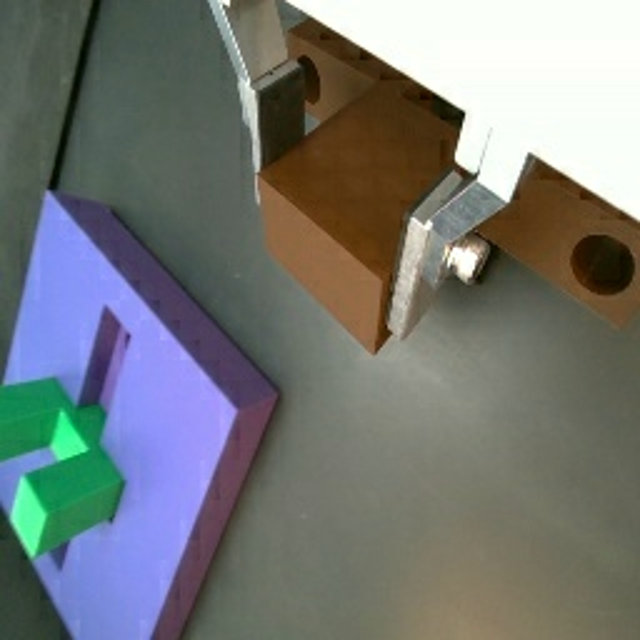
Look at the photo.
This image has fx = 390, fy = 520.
<question>What's the z-distance of the surface at column 38, row 413 from the camera (inches)? A rough figure will do.</question>
<answer>12</answer>
<question>From the viewpoint of this shot, is the surface at column 376, row 433 under 4 in away? True or false?</question>
<answer>false</answer>
<question>Identify whichever of the surface at column 206, row 271 and the surface at column 466, row 298 lies farther from the camera.</question>
<answer>surface at column 206, row 271</answer>
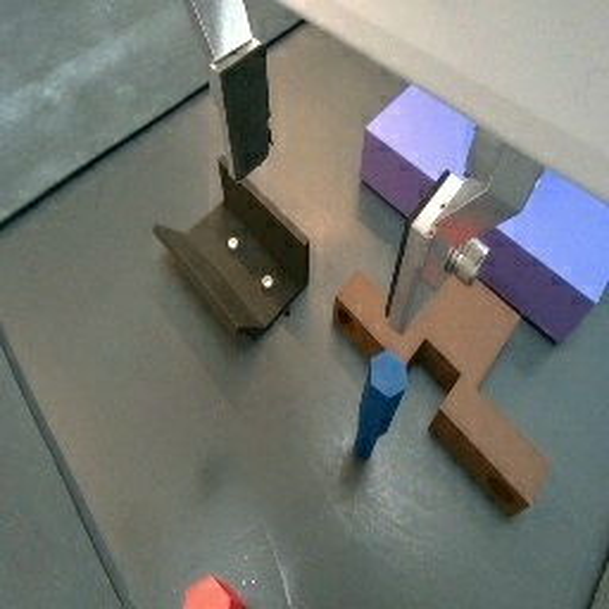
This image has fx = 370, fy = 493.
<question>What's the z-distance of the surface at column 600, row 289 from the camera (inches)? A rough figure will do.</question>
<answer>11</answer>
<question>From the viewpoint of this shot, is the surface at column 53, row 588 under 17 in away? True or false?</question>
<answer>true</answer>
<question>Identify whichever of the surface at column 22, row 305 and the surface at column 120, row 536 lies farther from the camera.</question>
<answer>surface at column 22, row 305</answer>
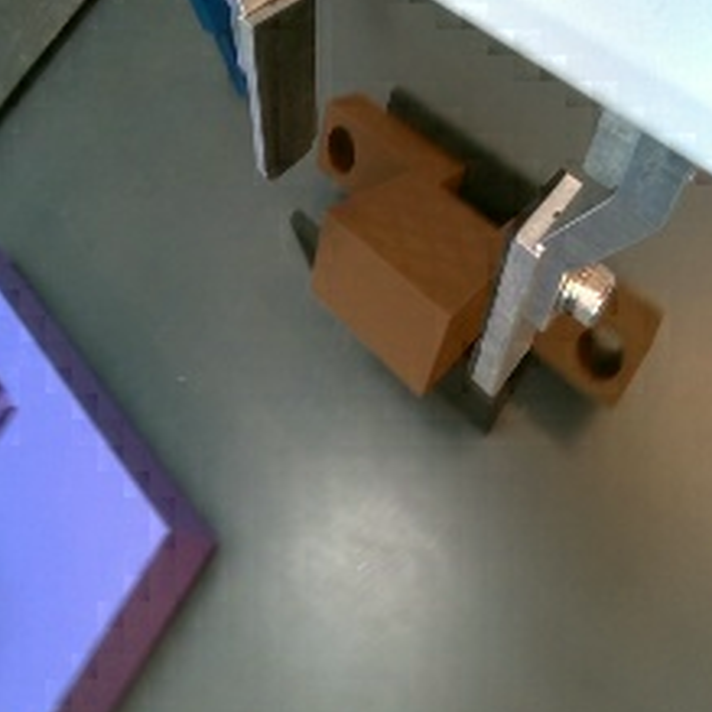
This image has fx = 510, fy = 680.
<question>What's the z-distance of the surface at column 206, row 17 from the camera (inches)? A rough figure will do.</question>
<answer>12</answer>
<question>From the viewpoint of this shot, is the surface at column 320, row 632 under 20 in away? True or false?</question>
<answer>true</answer>
<question>Identify whichever of the surface at column 359, row 401 and the surface at column 60, row 521 lies farther from the camera.</question>
<answer>surface at column 359, row 401</answer>
